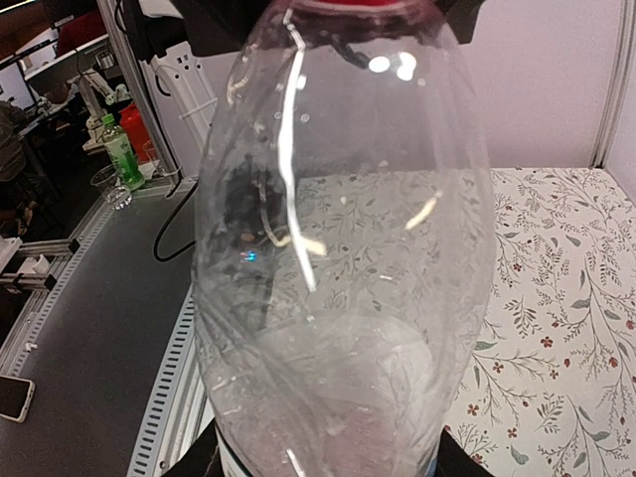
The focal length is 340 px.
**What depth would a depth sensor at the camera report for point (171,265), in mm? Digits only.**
564

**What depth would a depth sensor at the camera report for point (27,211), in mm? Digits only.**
2003

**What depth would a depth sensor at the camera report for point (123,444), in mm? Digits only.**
331

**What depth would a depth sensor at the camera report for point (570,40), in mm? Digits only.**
457

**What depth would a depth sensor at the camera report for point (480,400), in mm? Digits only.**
321

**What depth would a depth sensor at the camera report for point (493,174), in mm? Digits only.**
611

